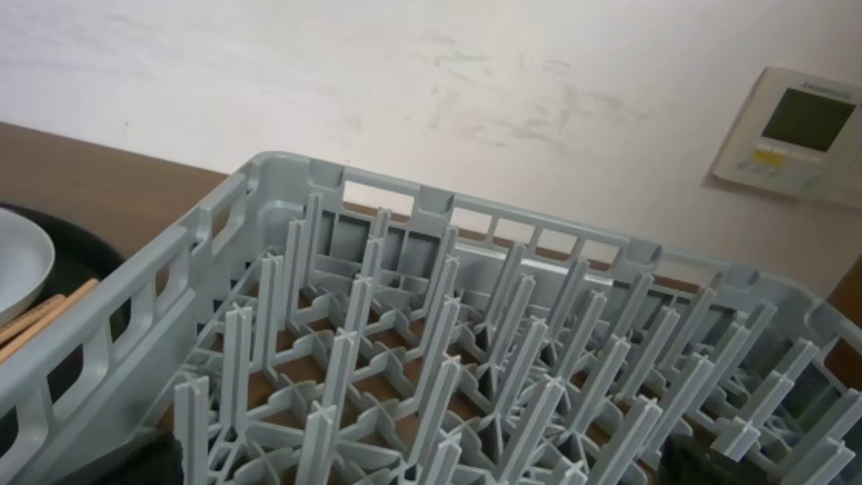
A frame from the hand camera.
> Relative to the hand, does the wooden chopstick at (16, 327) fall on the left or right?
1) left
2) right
1
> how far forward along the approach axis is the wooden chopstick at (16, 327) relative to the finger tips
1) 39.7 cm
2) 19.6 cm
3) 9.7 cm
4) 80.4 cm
2
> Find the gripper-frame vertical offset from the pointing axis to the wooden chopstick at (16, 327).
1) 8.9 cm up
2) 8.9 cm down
2
